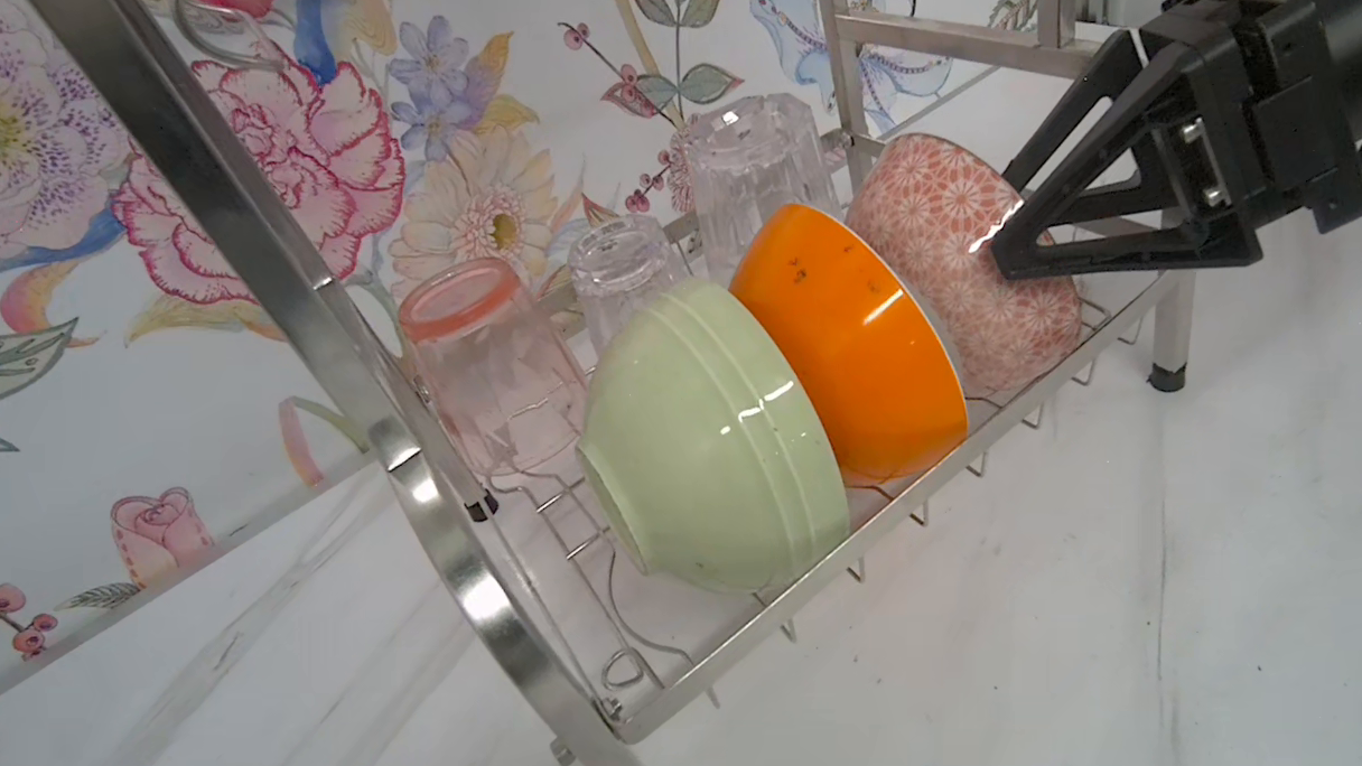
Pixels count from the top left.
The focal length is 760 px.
So the gripper opens to 20 cm. Is the green bowl at (706, 454) too wide for it?
A. Yes
B. No
B.
quick one: does the green bowl at (706, 454) move right or left to get to the pink-patterned bowl at (930, 206)?
A. right
B. left
A.
In the frame, which way do you look from the pink-patterned bowl at (930, 206) to find the green bowl at (706, 454): down or up?
A. down
B. up
A.
